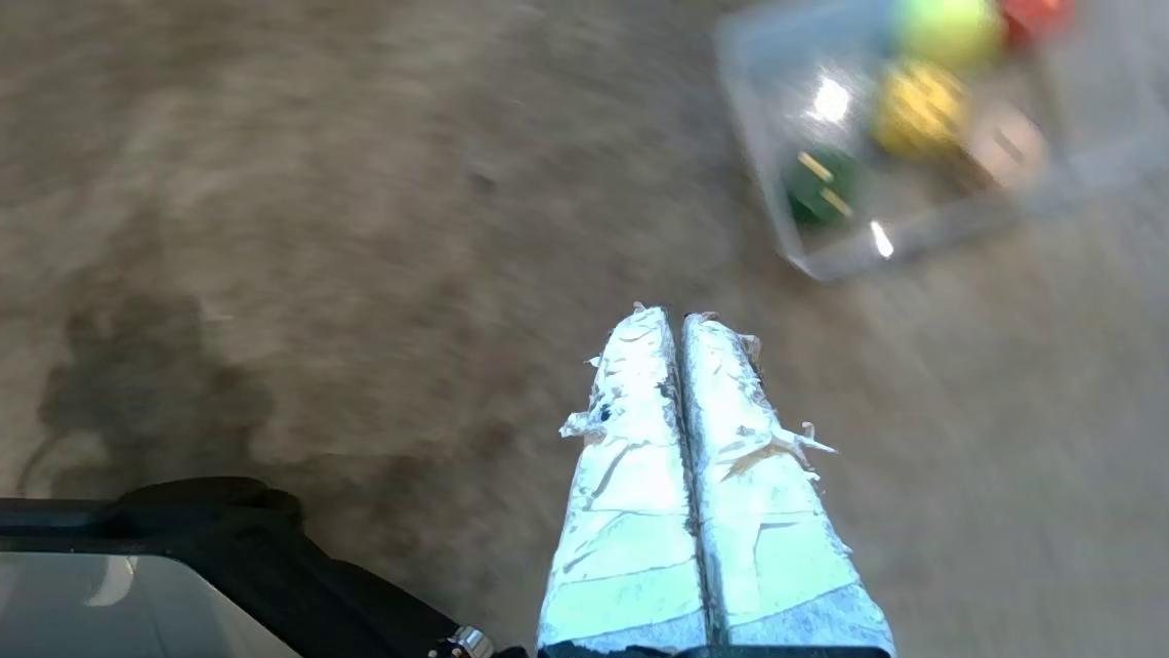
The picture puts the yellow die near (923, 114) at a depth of 50.1 cm.
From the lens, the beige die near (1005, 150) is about 51.8 cm away.
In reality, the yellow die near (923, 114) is 7.4 cm wide.
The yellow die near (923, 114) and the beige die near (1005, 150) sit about 7.8 cm from each other.
